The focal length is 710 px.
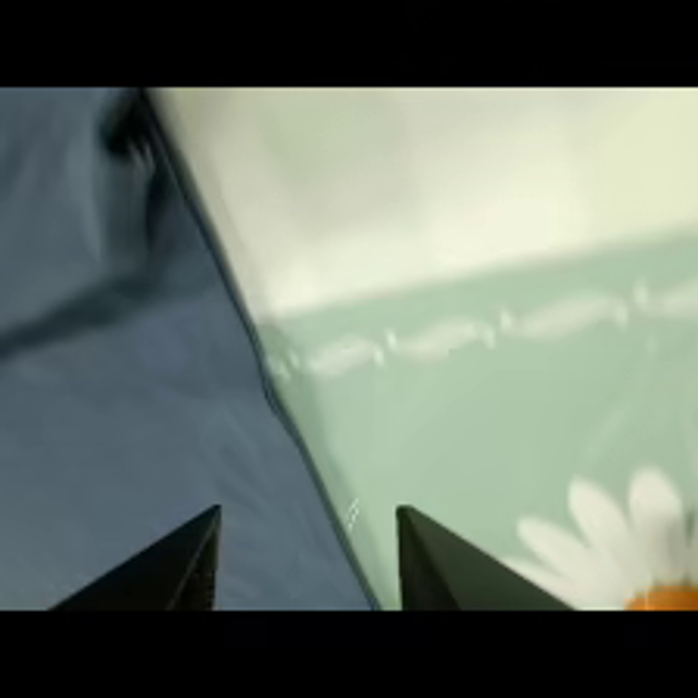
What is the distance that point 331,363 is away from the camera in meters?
0.249

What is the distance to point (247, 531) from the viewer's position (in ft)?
0.990

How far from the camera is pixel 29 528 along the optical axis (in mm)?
359

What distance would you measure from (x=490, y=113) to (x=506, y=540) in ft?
0.474

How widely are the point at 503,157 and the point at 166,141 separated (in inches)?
4.24

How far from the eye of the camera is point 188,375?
0.903 ft

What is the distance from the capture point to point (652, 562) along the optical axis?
9.33 inches

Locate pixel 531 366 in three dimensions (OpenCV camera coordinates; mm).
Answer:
(71, -7, 223)

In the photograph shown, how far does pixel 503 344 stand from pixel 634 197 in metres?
0.055

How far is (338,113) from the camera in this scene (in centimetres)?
21.1

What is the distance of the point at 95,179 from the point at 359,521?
0.521 ft

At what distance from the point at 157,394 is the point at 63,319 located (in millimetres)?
48

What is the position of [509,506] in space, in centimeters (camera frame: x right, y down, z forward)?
(7.2, 4.1, 24.8)

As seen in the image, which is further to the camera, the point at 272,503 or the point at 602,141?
the point at 272,503

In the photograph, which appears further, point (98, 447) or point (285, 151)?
point (98, 447)

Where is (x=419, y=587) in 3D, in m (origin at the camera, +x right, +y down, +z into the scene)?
(0.028, 0.049, 0.175)

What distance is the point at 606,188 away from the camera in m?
0.193

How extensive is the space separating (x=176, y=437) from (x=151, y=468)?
0.024 meters

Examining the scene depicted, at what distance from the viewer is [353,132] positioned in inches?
8.34

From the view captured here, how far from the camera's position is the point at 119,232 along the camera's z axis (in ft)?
0.838

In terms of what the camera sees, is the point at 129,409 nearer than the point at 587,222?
No
